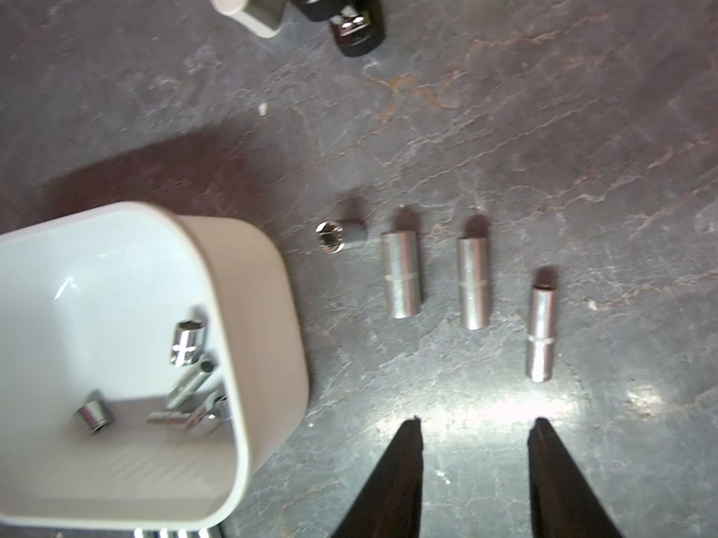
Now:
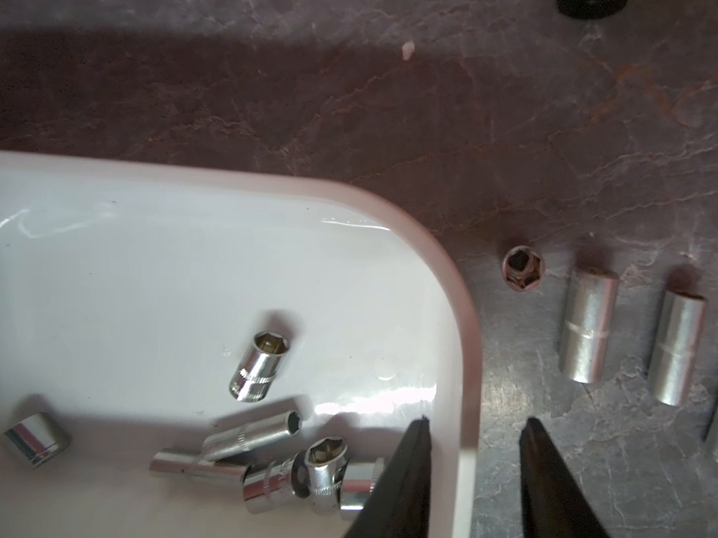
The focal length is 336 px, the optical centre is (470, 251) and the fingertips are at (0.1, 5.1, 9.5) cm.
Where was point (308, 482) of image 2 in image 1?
[221, 409]
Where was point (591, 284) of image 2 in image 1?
[388, 240]
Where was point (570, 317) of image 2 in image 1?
[386, 270]
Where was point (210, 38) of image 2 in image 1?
[162, 133]
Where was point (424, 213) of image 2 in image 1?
[291, 215]
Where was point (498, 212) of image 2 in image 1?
[337, 203]
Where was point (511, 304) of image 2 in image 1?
[358, 270]
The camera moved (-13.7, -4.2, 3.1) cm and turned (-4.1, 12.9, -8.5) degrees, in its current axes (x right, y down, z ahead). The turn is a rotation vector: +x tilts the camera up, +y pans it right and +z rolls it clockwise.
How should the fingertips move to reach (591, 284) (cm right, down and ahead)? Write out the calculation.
Same point in image 1: (388, 240)
Lens distortion: small
With the camera's turn undone = (388, 240) rotated by (4.1, -12.9, 8.5) degrees = (306, 195)
Shift in x = 306 − 591 = -285 px
Pixels from centre = 306 − 470 = -164 px
Depth = (focal length × move right − pixels from centre × move ahead) ÷ shift = (336 × (-13.7) − (-164) × 3.1) ÷ (-285) = (-4603.2 − (-508.4)) ÷ (-285) = -4094.8 ÷ (-285) = 14.4 cm
Right of the camera = (x − centre x) × depth ÷ focal length = (591 − 470) × 14.4 ÷ 336 = 5.2 cm
Down from the camera = (y − centre y) × depth ÷ focal length = (284 − 251) × 14.4 ÷ 336 = 1.4 cm
Offset = (right, down, depth) − fingertips = (5.2, 1.4, 14.4) − (0.1, 5.1, 9.5) = (5.1, -3.7, 4.9) cm
Between the fingers? no
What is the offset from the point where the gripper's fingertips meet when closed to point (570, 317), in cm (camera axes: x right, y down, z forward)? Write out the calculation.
Same point in image 1: (386, 270)
Lens distortion: small
With the camera's turn undone = (386, 270) rotated by (4.1, -12.9, 8.5) degrees = (299, 227)
Shift in x = 299 − 570 = -271 px
Pixels from centre = 299 − 470 = -171 px
Depth = (focal length × move right − pixels from centre × move ahead) ÷ shift = (336 × (-13.7) − (-171) × 3.1) ÷ (-271) = (-4603.2 − (-530.1)) ÷ (-271) = -4073.1 ÷ (-271) = 15.0 cm
Right of the camera ≈ 4.5 cm
Down from the camera ≈ 2.8 cm
Offset = (right, down, depth) − fingertips = (4.5, 2.8, 15.0) − (0.1, 5.1, 9.5) = (4.4, -2.3, 5.5) cm
Between the fingers? no
